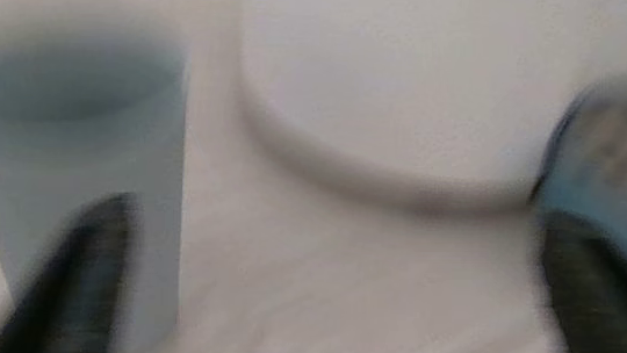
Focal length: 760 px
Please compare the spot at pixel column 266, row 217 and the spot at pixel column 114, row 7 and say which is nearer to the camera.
the spot at pixel column 266, row 217

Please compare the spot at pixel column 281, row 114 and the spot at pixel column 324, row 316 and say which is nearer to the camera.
the spot at pixel column 324, row 316

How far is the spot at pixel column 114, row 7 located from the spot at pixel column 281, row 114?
~227 millimeters

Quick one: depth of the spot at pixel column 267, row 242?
~422 millimeters

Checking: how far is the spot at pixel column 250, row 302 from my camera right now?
~388 millimeters

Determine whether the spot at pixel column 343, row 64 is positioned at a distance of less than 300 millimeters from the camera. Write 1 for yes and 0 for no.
0

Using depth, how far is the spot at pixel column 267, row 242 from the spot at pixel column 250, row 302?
~44 millimeters

